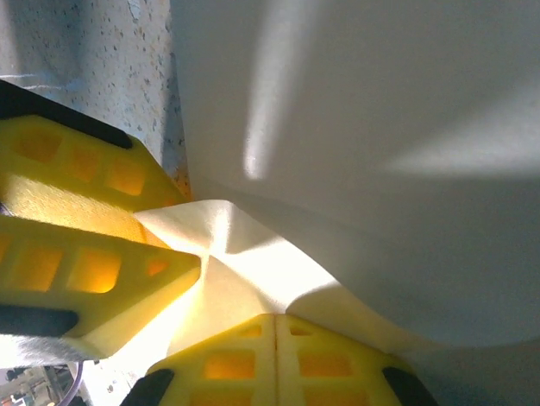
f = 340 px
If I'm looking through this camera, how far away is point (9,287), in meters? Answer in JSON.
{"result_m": 0.070}
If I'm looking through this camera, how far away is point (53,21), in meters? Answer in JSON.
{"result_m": 0.168}
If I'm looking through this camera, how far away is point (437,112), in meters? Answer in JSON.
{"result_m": 0.049}
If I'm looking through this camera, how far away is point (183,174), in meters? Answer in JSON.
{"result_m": 0.112}
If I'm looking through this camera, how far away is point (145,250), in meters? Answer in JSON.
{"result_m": 0.089}
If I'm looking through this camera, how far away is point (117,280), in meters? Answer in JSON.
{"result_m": 0.082}
